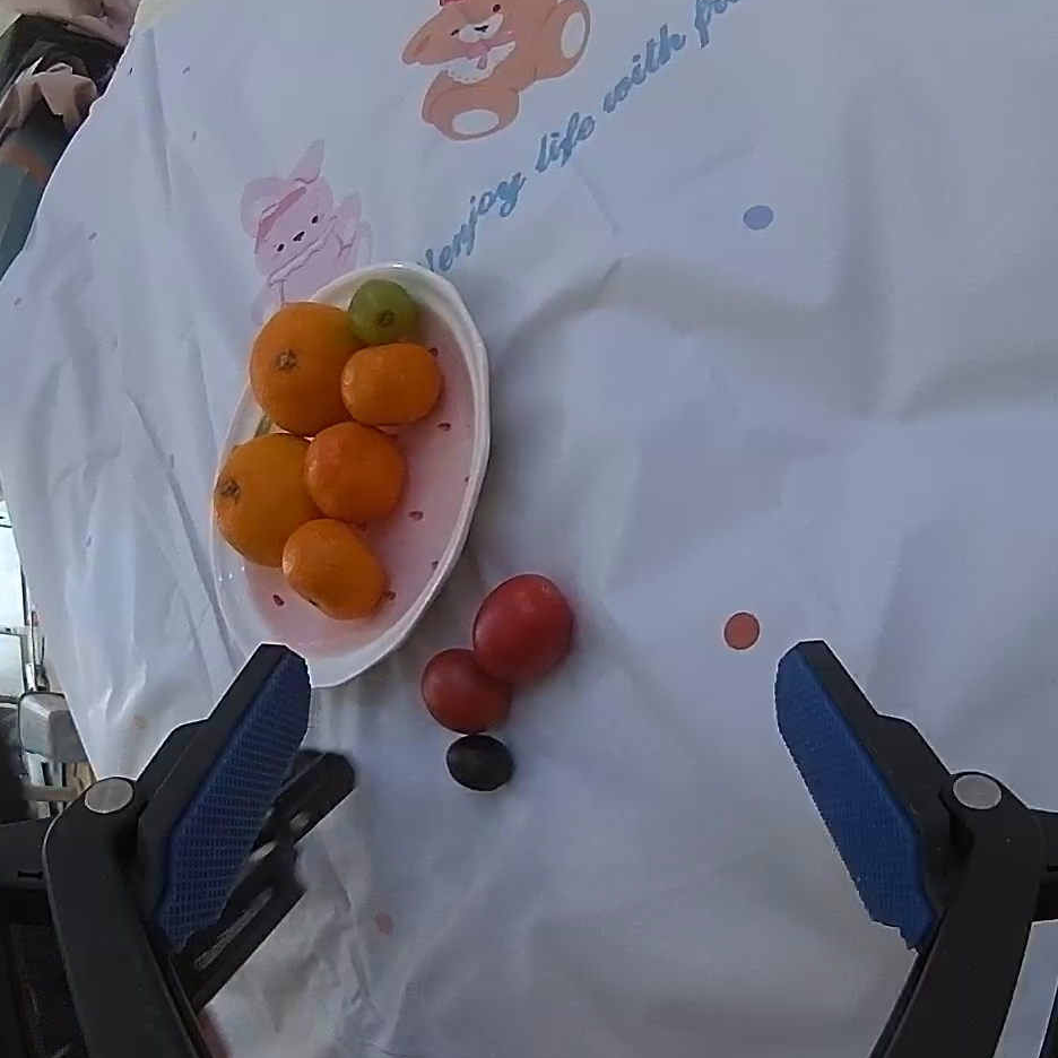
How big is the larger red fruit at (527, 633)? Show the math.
Real size ≈ 3.3 cm
Opposite edges: (488, 594), (557, 664)
Size in the image = sqrt((557 - 488)^2 + (664 - 594)^2) = 98 px
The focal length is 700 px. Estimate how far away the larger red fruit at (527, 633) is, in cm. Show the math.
Depth = focal length * real size / size in the image = 700 * 3.3 / 98 = 23.6 cm
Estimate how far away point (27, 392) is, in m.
0.489
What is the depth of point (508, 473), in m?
0.260
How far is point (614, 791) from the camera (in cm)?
20.3
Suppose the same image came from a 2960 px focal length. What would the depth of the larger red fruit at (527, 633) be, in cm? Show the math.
Depth = focal length * real size / size in the image = 2960 * 3.3 / 98 = 99.7 cm
